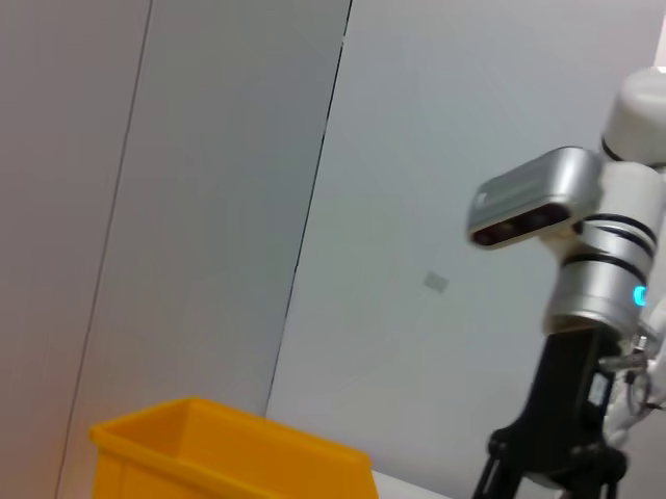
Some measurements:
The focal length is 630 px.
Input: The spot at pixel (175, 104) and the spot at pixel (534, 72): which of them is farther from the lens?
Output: spot at pixel (534, 72)
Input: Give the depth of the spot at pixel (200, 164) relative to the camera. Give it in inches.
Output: 24.5
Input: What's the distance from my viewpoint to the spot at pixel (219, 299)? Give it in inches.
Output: 28.1
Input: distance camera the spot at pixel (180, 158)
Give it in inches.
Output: 23.2
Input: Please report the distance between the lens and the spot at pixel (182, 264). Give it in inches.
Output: 24.9
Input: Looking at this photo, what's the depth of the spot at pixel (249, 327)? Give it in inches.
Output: 31.5
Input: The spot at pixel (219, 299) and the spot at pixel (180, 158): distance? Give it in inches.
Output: 7.4
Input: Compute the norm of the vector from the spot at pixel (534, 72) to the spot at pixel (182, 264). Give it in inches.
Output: 19.9
